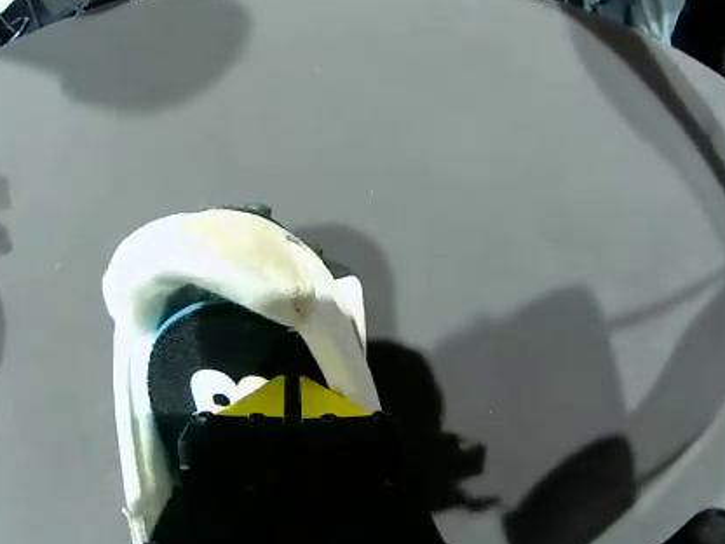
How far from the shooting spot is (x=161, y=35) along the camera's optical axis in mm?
211

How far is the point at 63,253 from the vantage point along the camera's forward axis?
17.7 centimetres

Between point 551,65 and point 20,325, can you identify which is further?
point 551,65

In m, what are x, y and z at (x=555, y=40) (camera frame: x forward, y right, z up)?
(0.233, 0.170, 0.184)

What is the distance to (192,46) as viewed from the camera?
0.210 m

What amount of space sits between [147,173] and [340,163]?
0.118 metres

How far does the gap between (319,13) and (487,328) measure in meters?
0.240

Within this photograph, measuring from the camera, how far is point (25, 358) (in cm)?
16.2

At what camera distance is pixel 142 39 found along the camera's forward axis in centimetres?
21.0

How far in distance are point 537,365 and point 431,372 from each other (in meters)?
0.063

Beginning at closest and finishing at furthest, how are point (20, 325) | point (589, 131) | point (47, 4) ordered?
1. point (20, 325)
2. point (589, 131)
3. point (47, 4)

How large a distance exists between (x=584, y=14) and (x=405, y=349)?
354mm

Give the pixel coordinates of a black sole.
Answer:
(201,351)

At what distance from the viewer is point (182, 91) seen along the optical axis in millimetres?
202

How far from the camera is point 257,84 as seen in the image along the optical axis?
206 millimetres

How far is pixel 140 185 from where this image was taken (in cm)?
18.9

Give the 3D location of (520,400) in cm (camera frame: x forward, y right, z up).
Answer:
(18.2, 8.8, -7.1)

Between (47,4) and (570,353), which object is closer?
(570,353)
